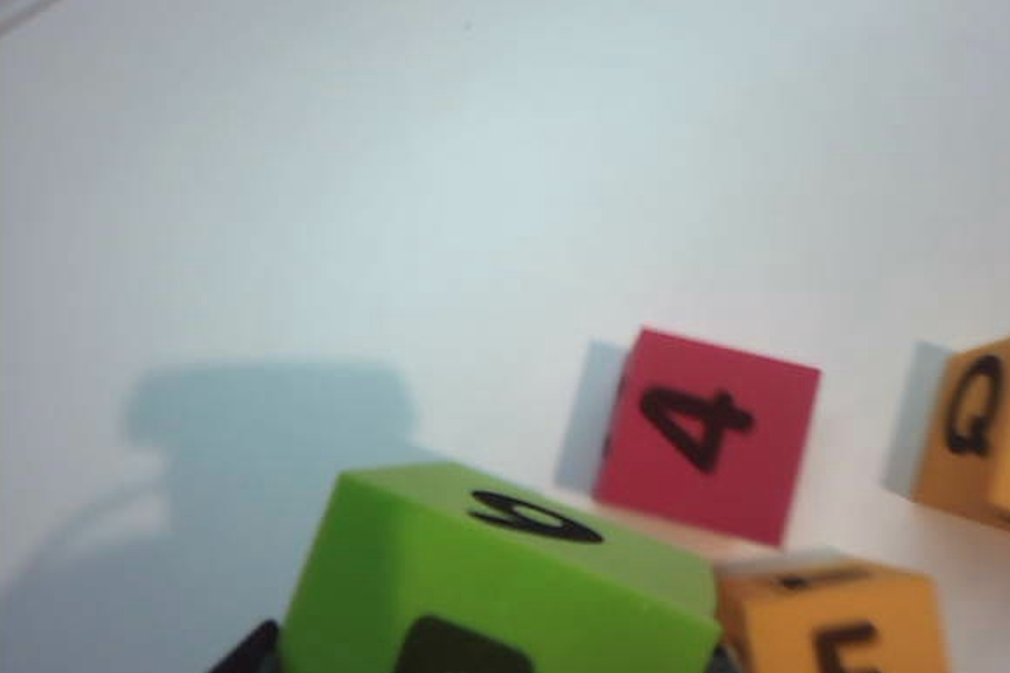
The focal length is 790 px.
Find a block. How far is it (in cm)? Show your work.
Position in the image: (472, 616)
Endpoints: (290, 609), (714, 609)
Apparent size = 714 - 290 = 424 px
Physical size: about 5.2 cm
Depth = focal length * physical size / apparent size = 790 * 5.2 / 424 = 9.7 cm
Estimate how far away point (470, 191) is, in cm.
27.4
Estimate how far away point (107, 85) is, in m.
0.281
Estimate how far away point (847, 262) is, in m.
0.271
